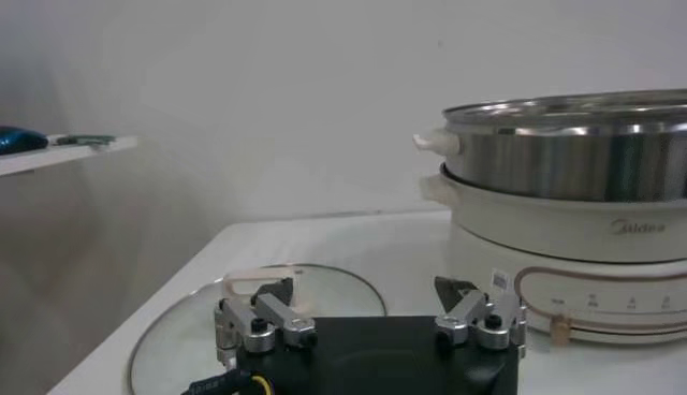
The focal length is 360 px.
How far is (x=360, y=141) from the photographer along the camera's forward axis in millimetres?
721

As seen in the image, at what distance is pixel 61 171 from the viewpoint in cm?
77.6

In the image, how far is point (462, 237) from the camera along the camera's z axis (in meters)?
0.41

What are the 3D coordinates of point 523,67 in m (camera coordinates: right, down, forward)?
(0.334, -0.253, 0.653)

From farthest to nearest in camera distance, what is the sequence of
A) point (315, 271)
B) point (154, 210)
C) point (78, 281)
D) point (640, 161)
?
point (78, 281), point (154, 210), point (315, 271), point (640, 161)

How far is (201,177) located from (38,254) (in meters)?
0.48

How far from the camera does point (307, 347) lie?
15.4 cm

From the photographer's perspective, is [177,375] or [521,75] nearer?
[177,375]

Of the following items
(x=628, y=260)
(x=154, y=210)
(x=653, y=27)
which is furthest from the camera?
(x=154, y=210)

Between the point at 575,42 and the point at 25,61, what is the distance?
107.0 cm

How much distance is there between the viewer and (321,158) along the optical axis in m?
0.74

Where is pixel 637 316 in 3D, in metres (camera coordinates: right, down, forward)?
(0.256, 0.098, 0.306)

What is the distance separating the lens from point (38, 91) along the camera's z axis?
2.400 ft

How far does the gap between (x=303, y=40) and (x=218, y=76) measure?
0.605ft

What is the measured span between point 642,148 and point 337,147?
52.4cm

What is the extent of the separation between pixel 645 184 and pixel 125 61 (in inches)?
33.18

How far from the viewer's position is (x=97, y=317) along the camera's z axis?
901 mm

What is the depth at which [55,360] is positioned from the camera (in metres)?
0.96

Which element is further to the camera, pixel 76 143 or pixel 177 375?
pixel 76 143

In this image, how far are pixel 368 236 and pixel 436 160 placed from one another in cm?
21.7

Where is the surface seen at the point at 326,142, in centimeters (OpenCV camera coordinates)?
(-3.4, -12.5, 72.6)

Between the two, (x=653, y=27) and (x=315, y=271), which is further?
(x=653, y=27)

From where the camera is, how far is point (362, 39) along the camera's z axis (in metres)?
0.66
